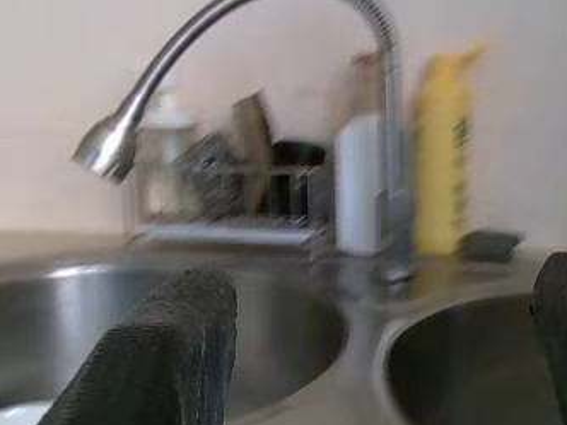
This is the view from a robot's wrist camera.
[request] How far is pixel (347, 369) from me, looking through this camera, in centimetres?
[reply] 42.5 cm
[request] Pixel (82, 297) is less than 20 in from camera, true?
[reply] no
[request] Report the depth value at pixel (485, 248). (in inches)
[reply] 25.2 in
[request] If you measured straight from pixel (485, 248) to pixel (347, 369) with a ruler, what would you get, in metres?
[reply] 0.269 m
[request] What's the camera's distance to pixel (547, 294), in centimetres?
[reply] 9.7 cm
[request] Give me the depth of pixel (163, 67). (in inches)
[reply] 20.3 in
